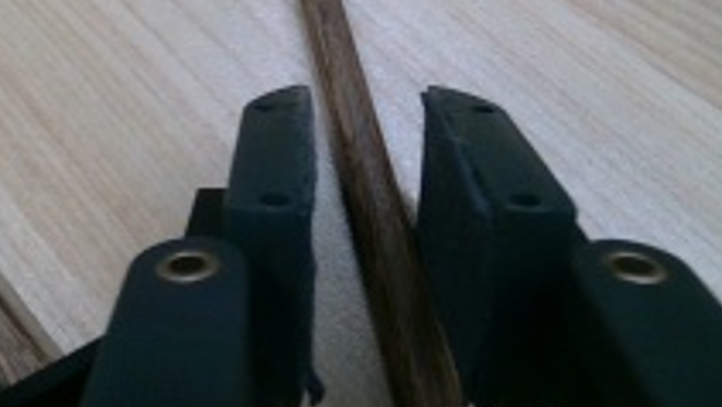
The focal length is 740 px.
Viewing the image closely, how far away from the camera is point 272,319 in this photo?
0.077 meters

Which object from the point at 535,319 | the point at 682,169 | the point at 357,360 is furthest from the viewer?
the point at 682,169

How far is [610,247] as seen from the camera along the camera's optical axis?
75 mm

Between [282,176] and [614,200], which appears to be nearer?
[282,176]

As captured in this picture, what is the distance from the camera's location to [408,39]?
127mm

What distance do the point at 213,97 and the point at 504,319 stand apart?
64 mm

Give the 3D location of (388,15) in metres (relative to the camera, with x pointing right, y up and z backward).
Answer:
(0.005, 0.033, -0.128)

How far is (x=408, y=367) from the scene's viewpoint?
9.9cm

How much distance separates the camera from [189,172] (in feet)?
0.375

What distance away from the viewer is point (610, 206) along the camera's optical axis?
0.116 metres

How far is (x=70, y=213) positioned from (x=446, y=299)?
0.194 ft

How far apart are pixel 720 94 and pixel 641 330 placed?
7.6 cm

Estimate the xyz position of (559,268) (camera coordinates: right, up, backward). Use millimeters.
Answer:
(19, -6, -76)

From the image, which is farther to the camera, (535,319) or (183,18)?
(183,18)

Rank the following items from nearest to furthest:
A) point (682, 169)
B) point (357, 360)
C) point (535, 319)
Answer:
point (535, 319), point (357, 360), point (682, 169)

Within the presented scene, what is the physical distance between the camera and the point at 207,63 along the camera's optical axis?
0.402 feet

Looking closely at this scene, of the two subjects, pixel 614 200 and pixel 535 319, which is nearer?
pixel 535 319

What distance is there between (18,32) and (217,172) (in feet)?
0.149

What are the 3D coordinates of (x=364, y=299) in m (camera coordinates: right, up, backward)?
(0.000, -0.012, -0.096)

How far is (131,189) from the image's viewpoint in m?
0.113

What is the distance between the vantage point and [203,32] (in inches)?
4.92

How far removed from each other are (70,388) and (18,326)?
0.041 metres
